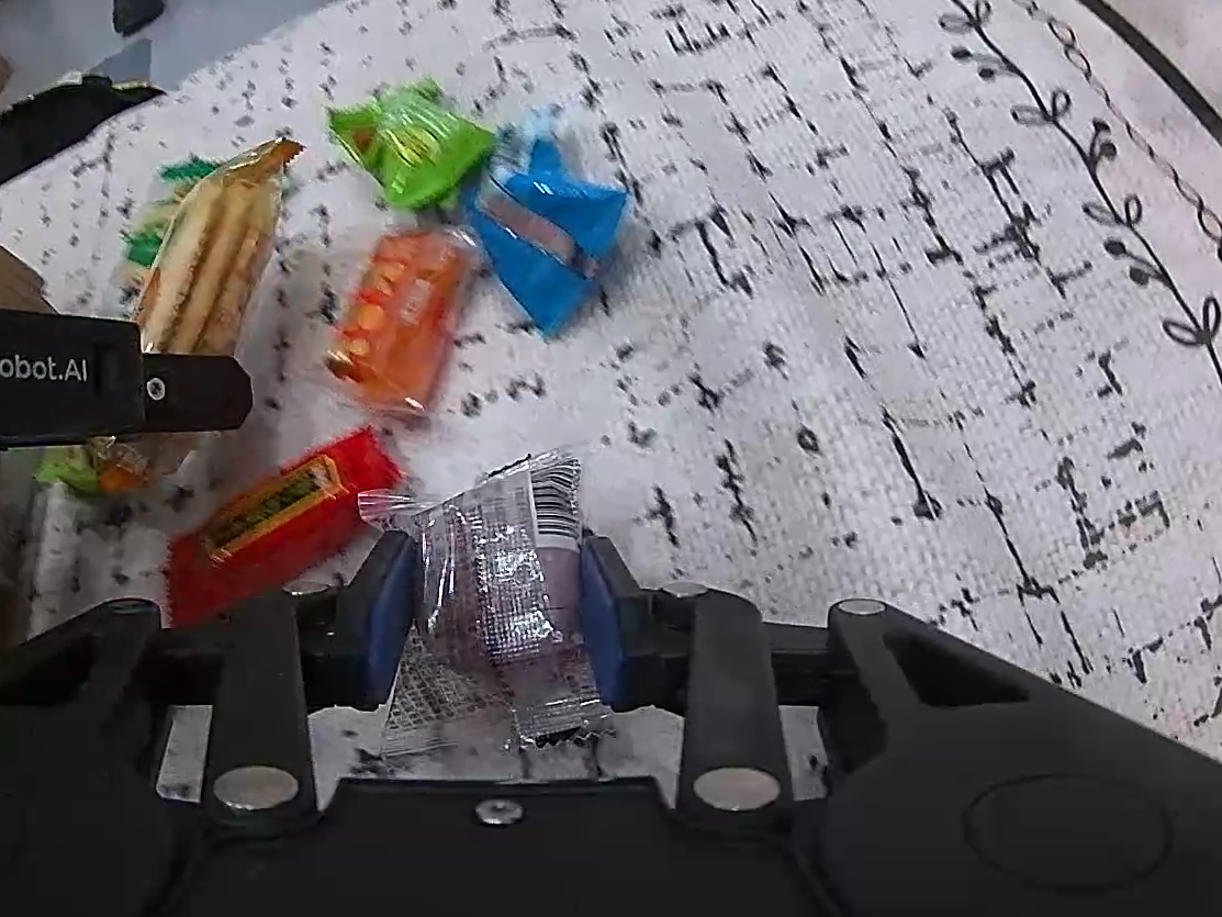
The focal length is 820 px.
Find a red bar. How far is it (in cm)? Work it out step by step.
Pixel: (284, 522)
Edge pixels: (250, 488), (302, 573)
Size in pixels = sqrt((302 - 250)^2 + (573 - 488)^2) = 100 px
Real size ≈ 2.6 cm
Distance = focal length * real size / size in pixels = 820 * 2.6 / 100 = 21.3 cm
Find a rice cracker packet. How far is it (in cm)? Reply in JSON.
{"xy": [213, 268], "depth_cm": 18.4}
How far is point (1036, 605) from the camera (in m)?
0.132
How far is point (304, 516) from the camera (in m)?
0.196
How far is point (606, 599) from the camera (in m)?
0.106
